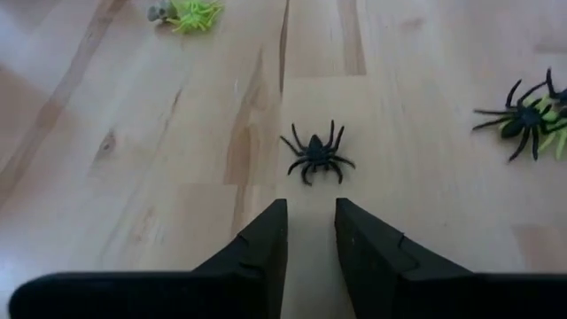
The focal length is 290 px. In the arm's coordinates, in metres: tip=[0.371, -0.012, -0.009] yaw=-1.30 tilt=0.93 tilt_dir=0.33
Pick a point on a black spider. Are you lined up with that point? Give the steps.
Black spider: pixel (317, 155)
Going straight down, the gripper lands at: (312, 214)
Offset right in the image ~ 0.003 m
Offset up in the image ~ 0.026 m
Image right, in the arm's axes = (cos(yaw), sin(yaw)) = (cos(-1.30), sin(-1.30)) = (0.267, -0.964)
Image up, in the arm's axes = (-sin(yaw), cos(yaw)) = (0.964, 0.267)
Move = offset right * image right + offset up * image up = 0.003 * (0.267, -0.964) + 0.026 * (0.964, 0.267) = (0.026, 0.004) m
Goal = tip + move = (0.371, -0.012) + (0.026, 0.004) = (0.397, -0.008) m
Length of the move = sqrt(0.026**2 + 0.004**2) = 0.026 m
Lined up (within 0.02 m)? 0.026 >= 0.02, so no
